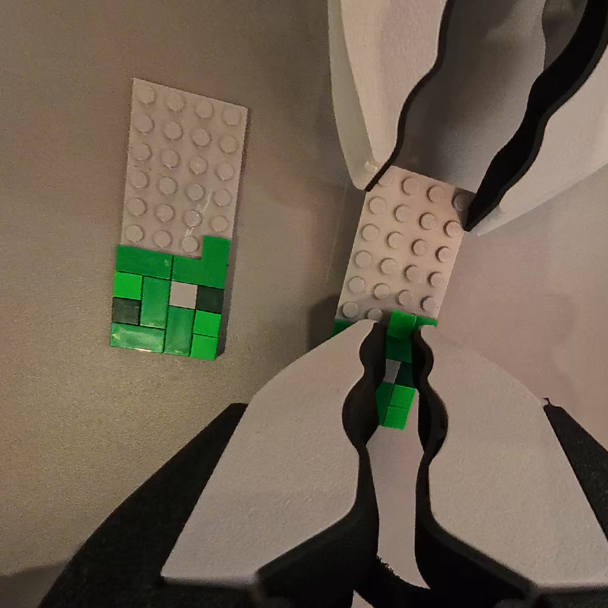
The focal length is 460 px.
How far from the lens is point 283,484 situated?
2.97 inches

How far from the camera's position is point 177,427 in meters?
0.170

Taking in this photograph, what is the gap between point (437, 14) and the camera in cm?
9.3

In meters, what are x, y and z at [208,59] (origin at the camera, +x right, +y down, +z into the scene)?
(-0.025, -0.072, 0.160)

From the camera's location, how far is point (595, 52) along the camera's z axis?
0.291ft

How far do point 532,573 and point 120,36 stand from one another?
0.572 feet

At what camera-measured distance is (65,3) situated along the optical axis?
0.159m

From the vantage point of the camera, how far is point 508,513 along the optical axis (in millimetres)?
63

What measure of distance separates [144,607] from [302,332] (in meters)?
0.113

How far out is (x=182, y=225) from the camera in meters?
0.161

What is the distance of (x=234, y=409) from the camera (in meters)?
0.095

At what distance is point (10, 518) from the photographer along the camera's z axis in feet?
0.568

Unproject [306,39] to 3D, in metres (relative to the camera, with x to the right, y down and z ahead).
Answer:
(0.004, -0.080, 0.159)

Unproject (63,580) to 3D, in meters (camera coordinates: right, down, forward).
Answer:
(-0.032, 0.039, 0.066)
